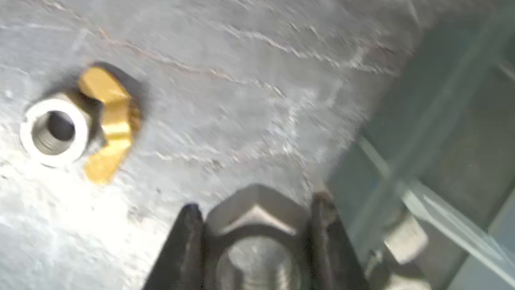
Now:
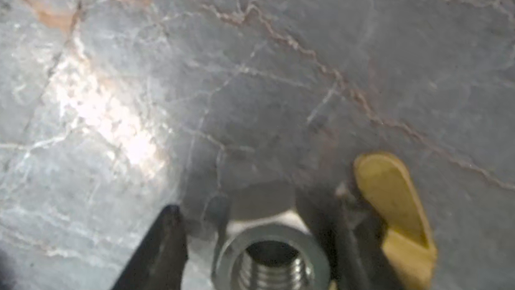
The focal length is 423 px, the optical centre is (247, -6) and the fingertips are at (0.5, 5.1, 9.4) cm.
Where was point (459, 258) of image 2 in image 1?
[174, 116]
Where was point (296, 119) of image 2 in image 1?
[66, 49]
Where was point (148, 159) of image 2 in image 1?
out of view
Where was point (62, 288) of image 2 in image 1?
out of view
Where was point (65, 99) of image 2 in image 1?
out of view
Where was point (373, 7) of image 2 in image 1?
out of view
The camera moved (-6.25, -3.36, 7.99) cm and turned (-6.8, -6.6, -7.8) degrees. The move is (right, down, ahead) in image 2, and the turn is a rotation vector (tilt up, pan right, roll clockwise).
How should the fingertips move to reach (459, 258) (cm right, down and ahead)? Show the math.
In image 1: (174, 116)
Lens distortion: small
With the camera's turn undone = (174, 116) rotated by (6.8, 6.6, 7.8) degrees = (213, 55)
Shift in x = 213 - 459 = -246 px
Pixels from centre = 213 - 247 = -34 px
Depth = (focal length · move right - pixels from centre · move ahead) / shift = (423 · (-6.25) - (-34) · 7.99) / (-246) = (-2643.75 - (-271.66)) / (-246) = -2372.09 / (-246) = 9.6 cm
Right of the camera ≈ 4.9 cm
Down from the camera ≈ 5.6 cm
From the fingertips = (right, down, depth) - fingertips = (4.9, 5.6, 9.6) - (0.5, 5.1, 9.4) = (4.4, 0.5, 0.2) cm
Is that point where the fingertips would close? maybe
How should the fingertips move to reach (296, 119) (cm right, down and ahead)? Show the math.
In image 1: (66, 49)
Lens distortion: small
With the camera's turn undone = (66, 49) rotated by (6.8, 6.6, 7.8) degrees = (120, -23)
Shift in x = 120 - 296 = -176 px
Pixels from centre = 120 - 247 = -127 px
Depth = (focal length · move right - pixels from centre · move ahead) / shift = (423 · (-6.25) - (-127) · 7.99) / (-176) = (-2643.75 - (-1014.73)) / (-176) = -1629.02 / (-176) = 9.3 cm
Right of the camera = (x - centre x) · depth / focal length = (296 - 247) · 9.3 / 423 = 1.1 cm
Down from the camera = (y - centre y) · depth / focal length = (119 - (-6)) · 9.3 / 423 = 2.7 cm
From the fingertips = (right, down, depth) - fingertips = (1.1, 2.7, 9.3) - (0.5, 5.1, 9.4) = (0.6, -2.4, -0.1) cm
Is that point where the fingertips would close? no
